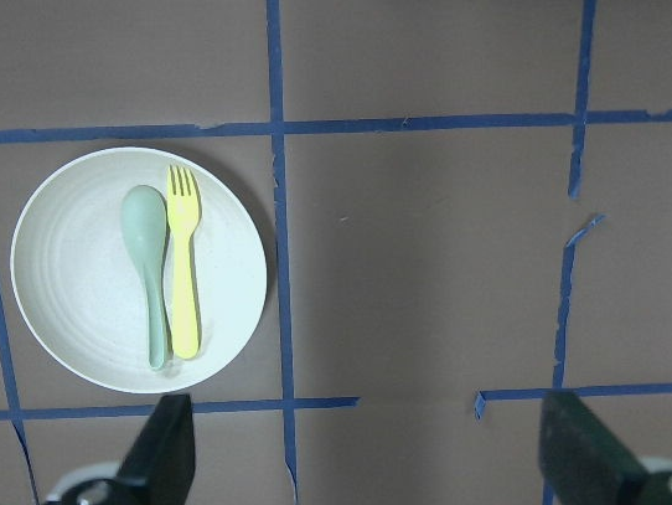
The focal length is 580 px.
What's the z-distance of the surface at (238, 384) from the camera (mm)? 501
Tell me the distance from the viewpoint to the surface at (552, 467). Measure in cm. 13.7
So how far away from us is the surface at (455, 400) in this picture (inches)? 20.2
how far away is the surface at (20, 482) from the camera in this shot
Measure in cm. 51.1
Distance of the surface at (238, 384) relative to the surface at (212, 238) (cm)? 13.1
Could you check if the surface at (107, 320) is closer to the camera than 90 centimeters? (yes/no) yes
